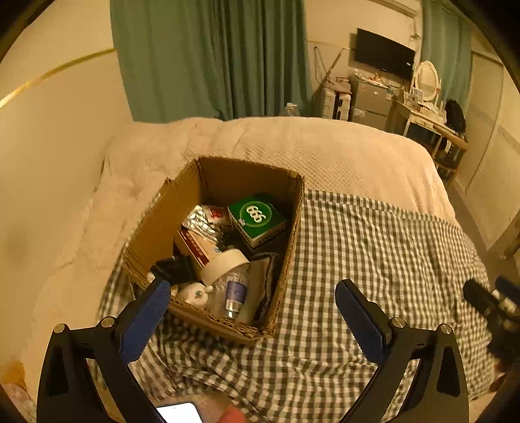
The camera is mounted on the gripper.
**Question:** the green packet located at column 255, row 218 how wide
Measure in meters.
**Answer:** About 0.079m.

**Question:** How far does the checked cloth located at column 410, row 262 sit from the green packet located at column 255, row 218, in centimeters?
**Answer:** About 38.1cm.

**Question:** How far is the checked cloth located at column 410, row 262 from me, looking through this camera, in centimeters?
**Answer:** About 35.6cm.

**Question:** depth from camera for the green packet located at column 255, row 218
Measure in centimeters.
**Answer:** About 36.2cm.

